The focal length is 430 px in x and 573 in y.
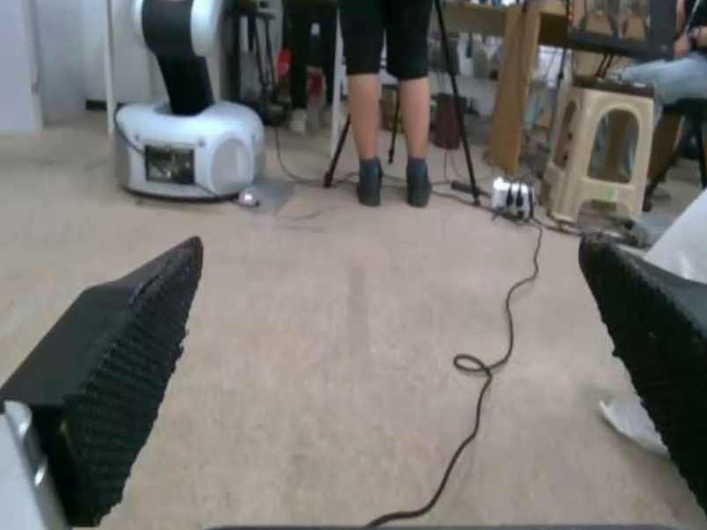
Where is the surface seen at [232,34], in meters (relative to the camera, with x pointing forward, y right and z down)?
(2.602, -0.745, -1.065)

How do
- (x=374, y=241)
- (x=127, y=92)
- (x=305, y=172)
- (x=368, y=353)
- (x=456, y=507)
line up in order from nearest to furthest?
1. (x=456, y=507)
2. (x=368, y=353)
3. (x=374, y=241)
4. (x=305, y=172)
5. (x=127, y=92)

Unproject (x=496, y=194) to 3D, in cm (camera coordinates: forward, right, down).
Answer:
(185.0, 61.2, -23.1)

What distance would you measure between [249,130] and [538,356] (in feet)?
3.839

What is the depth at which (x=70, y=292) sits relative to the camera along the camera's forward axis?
3.353ft

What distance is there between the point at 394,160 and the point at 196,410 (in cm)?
186.9

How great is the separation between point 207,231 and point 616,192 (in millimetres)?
1643

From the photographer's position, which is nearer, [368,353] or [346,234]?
[368,353]

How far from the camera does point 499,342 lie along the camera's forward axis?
1040mm

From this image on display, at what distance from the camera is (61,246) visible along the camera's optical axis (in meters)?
1.193

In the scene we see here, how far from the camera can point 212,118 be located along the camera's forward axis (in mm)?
1558

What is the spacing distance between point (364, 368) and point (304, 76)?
94.28 inches

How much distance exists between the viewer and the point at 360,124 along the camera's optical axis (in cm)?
173.8

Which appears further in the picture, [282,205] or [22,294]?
[282,205]

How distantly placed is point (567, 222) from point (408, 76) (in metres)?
0.831

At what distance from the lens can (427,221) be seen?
5.496ft

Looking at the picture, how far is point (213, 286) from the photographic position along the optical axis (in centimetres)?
111.5

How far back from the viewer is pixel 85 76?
254.7cm

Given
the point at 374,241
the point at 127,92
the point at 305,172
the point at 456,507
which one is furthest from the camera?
the point at 127,92

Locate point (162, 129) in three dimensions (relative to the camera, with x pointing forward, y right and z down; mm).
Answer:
(1497, -673, -359)

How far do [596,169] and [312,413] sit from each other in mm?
1708

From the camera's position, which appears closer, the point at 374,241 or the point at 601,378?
the point at 601,378

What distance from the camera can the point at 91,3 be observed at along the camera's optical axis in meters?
2.448
